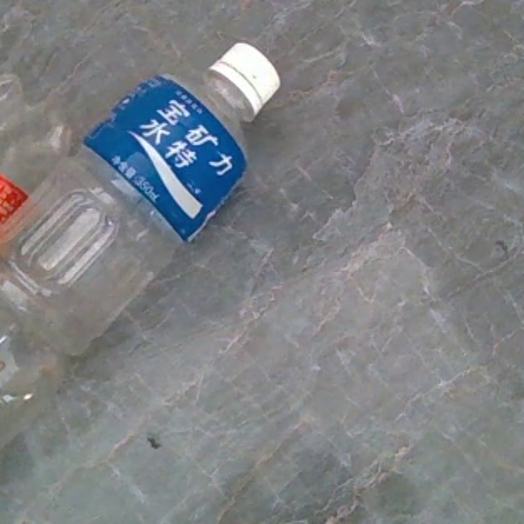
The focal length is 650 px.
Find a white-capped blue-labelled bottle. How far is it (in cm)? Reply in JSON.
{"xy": [146, 172], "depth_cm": 27.3}
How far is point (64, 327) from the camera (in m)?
0.273
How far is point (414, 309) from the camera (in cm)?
30.2
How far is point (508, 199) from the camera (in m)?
0.314
